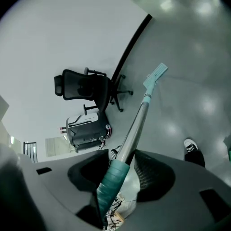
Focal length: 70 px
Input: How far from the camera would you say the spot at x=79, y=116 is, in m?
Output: 1.572 m
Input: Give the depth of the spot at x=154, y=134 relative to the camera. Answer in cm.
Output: 74.6 cm
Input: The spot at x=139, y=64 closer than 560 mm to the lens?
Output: No
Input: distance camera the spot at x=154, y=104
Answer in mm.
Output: 709 mm
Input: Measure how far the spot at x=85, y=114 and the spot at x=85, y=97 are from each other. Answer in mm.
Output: 357 mm
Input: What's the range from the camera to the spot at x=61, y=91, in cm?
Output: 93.7 cm
